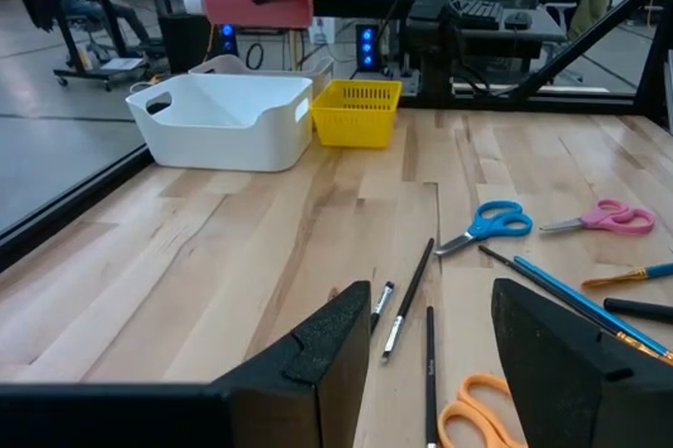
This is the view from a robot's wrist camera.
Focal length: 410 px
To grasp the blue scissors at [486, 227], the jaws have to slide right.
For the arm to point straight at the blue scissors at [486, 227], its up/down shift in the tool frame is 80 millimetres down.
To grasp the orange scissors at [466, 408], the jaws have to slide right.
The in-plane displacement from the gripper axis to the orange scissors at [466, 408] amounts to 30 millimetres to the right and 122 millimetres down.
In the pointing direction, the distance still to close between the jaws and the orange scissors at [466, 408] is 87 millimetres.
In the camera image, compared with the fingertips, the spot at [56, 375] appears lower.
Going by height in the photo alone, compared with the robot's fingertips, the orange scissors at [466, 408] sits lower.
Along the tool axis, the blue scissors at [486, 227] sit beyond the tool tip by 269 millimetres.
